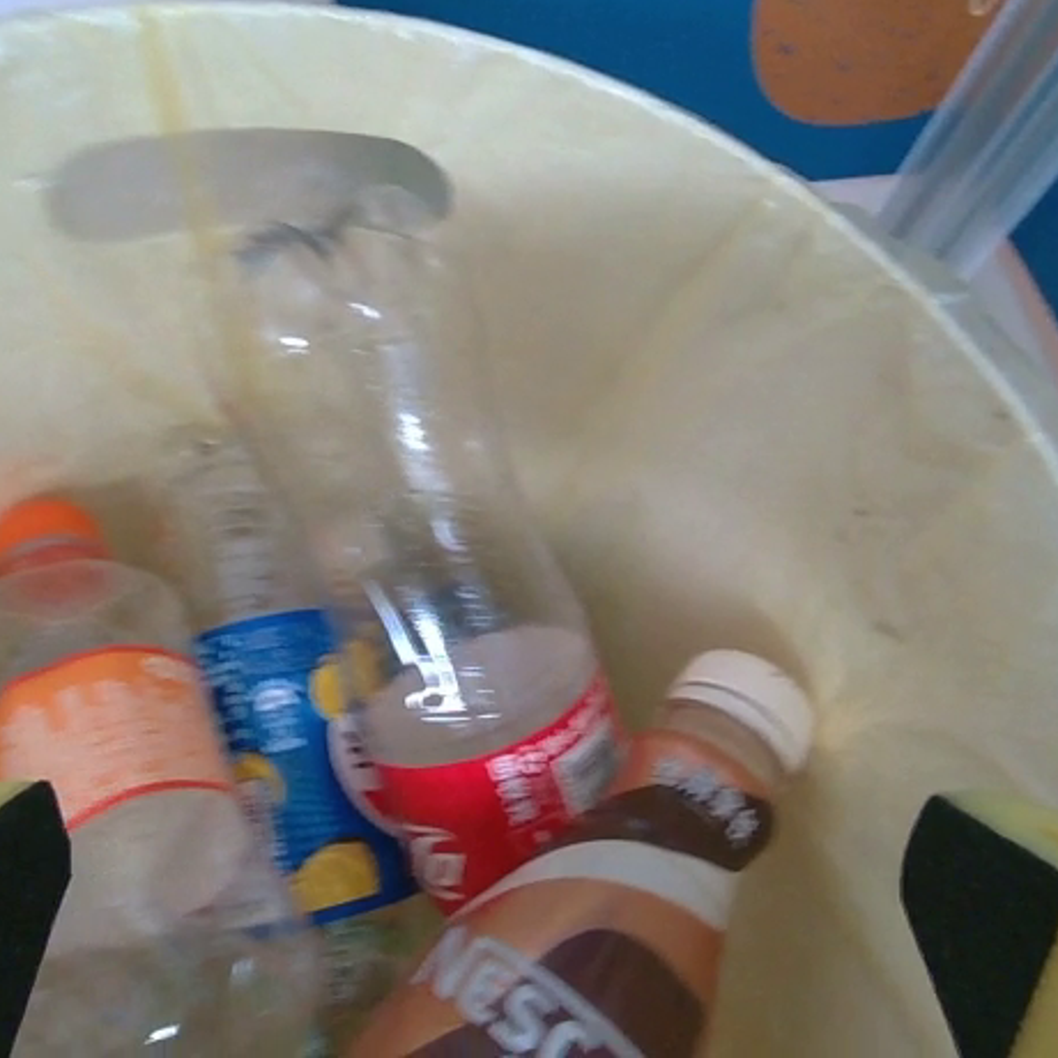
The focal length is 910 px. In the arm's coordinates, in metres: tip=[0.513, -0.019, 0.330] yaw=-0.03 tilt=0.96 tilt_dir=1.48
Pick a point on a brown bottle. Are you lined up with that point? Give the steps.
Brown bottle: at (585, 955)
Where the gripper would land if lowered vertically: (427, 917)
Offset right in the image ~ 0.024 m
Offset up in the image ~ -0.010 m
Image right, in the arm's axes = (cos(yaw), sin(yaw)) = (cos(-0.03), sin(-0.03)) = (1.000, -0.030)
Image up, in the arm's axes = (-sin(yaw), cos(yaw)) = (0.030, 1.000)
Move = offset right * image right + offset up * image up = 0.024 * (1.000, -0.030) + (-0.010) * (0.030, 1.000) = (0.024, -0.011) m
New position = tip + move = (0.513, -0.019) + (0.024, -0.011) = (0.537, -0.030) m
Length of the move = sqrt(0.024**2 + (-0.011)**2) = 0.026 m
Lined up (within 0.02 m)? 0.026 >= 0.02, so no
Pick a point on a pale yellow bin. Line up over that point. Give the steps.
Pale yellow bin: at (790, 454)
Where the gripper would land if lowered vertically: (427, 917)
Offset right in the image ~ 0.072 m
Offset up in the image ~ 0.087 m
Image right, in the arm's axes = (cos(yaw), sin(yaw)) = (cos(-0.03), sin(-0.03)) = (1.000, -0.030)
Image up, in the arm's axes = (-sin(yaw), cos(yaw)) = (0.030, 1.000)
Move = offset right * image right + offset up * image up = 0.072 * (1.000, -0.030) + 0.087 * (0.030, 1.000) = (0.075, 0.085) m
New position = tip + move = (0.513, -0.019) + (0.075, 0.085) = (0.588, 0.066) m
Length of the move = sqrt(0.075**2 + 0.085**2) = 0.113 m
Lined up before moving (within 0.02 m)? 0.113 >= 0.02, so no
